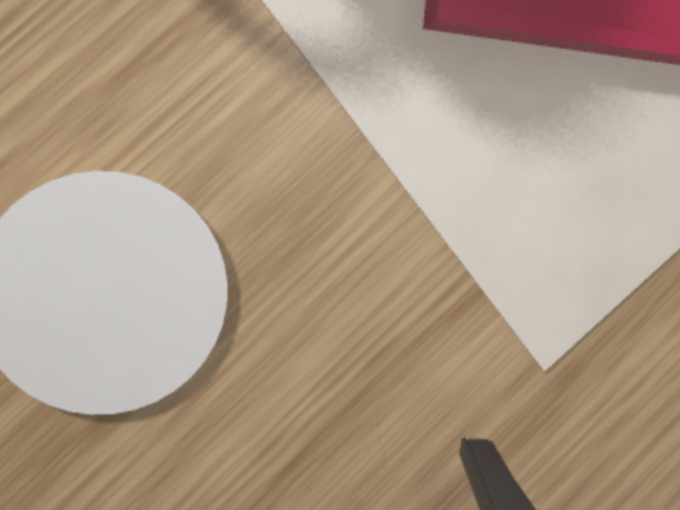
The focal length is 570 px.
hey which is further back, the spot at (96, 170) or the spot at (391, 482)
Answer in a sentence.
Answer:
Of the spot at (96, 170) and the spot at (391, 482), the more remote from the camera is the spot at (391, 482).
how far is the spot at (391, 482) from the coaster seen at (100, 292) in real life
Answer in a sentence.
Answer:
The Euclidean distance from the coaster seen at (100, 292) to the spot at (391, 482) measures 0.139 m.
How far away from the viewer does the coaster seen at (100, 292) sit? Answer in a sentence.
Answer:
From where the picture was taken, the coaster seen at (100, 292) is about 0.197 m away.
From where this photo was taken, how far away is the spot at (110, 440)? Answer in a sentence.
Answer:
Relative to the camera, the spot at (110, 440) sits at a depth of 0.208 m.
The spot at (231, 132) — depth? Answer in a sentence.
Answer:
The camera's distance to the spot at (231, 132) comes out to 0.207 m.
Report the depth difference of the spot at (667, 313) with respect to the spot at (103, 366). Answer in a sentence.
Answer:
The difference in camera distance, the spot at (667, 313) minus the spot at (103, 366), is 0.069 m.
